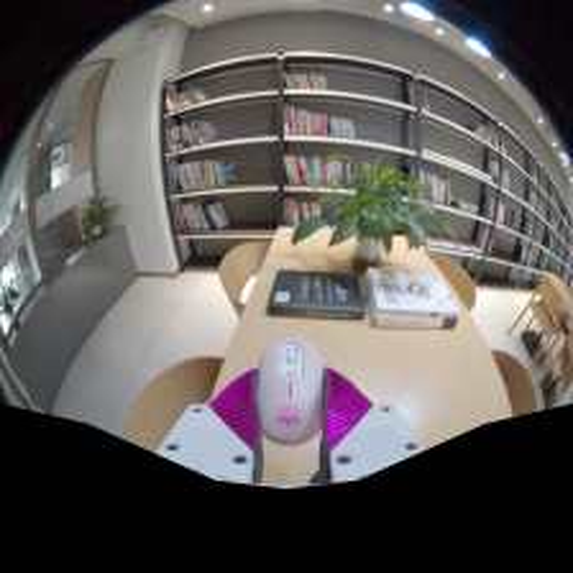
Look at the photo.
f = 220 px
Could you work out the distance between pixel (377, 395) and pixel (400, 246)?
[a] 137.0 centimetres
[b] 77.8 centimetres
[b] 77.8 centimetres

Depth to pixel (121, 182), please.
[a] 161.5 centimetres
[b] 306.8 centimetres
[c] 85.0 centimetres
[a] 161.5 centimetres

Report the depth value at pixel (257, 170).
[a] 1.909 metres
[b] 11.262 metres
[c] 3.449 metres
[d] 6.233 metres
[a] 1.909 metres

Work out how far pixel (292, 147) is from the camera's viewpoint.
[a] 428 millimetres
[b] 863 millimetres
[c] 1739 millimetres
[c] 1739 millimetres

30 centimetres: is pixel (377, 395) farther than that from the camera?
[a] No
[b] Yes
[b] Yes

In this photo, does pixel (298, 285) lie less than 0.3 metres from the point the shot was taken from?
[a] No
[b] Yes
[a] No

